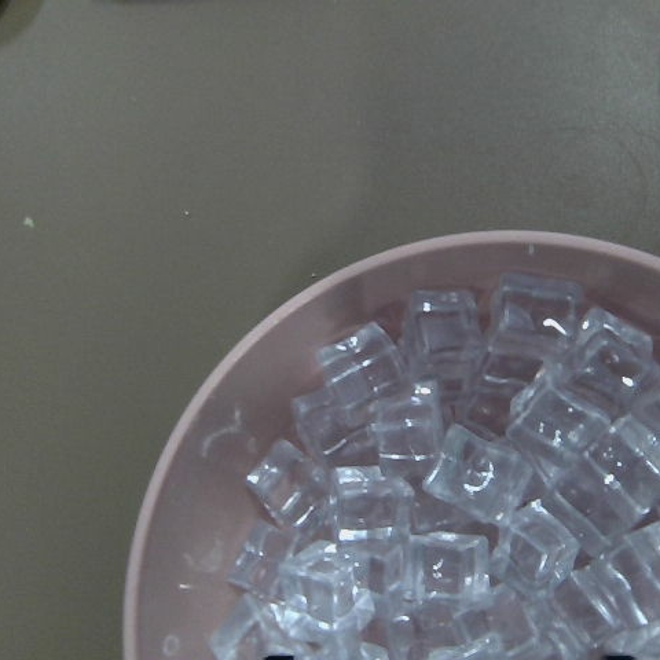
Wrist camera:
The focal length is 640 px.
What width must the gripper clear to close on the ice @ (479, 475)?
2.8 centimetres
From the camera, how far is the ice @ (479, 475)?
19.9 centimetres
